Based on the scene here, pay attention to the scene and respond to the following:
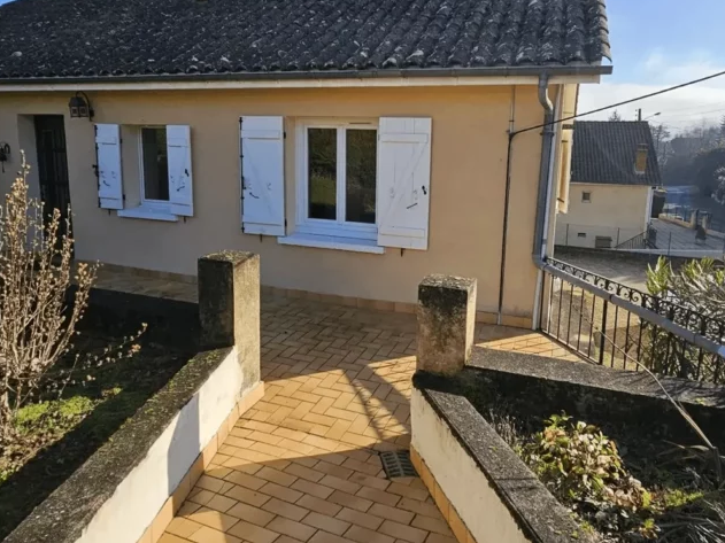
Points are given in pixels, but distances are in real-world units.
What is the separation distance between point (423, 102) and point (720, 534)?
188 inches

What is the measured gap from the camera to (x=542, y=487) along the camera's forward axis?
281 centimetres

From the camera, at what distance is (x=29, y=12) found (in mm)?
10910

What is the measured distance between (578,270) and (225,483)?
4.15m

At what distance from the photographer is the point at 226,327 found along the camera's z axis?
14.2ft

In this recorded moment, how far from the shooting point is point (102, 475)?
2.96 meters

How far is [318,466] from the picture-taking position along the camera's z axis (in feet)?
13.0

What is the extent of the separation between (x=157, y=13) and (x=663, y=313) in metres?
9.26

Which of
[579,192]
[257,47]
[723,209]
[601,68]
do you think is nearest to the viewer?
[601,68]

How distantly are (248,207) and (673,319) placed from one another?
5176mm

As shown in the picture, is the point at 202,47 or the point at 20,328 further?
the point at 202,47

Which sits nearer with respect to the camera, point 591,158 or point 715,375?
point 715,375

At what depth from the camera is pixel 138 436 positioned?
3.27 meters

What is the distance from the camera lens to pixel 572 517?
8.72 ft

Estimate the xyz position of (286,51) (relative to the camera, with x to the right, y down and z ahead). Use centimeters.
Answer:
(-97, -287, 671)

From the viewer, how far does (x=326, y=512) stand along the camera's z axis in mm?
3527

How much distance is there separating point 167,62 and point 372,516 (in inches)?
248

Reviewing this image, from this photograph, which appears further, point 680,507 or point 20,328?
point 20,328

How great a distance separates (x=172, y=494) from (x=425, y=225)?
3869mm

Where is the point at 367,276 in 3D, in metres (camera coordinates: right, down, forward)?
(0.07, 0.03, 6.88)

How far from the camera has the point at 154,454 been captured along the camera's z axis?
10.6ft

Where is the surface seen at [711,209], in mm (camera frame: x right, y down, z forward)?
(29946, -5385, 43627)

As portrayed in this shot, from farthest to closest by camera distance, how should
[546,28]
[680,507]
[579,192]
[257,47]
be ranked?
[579,192], [257,47], [546,28], [680,507]
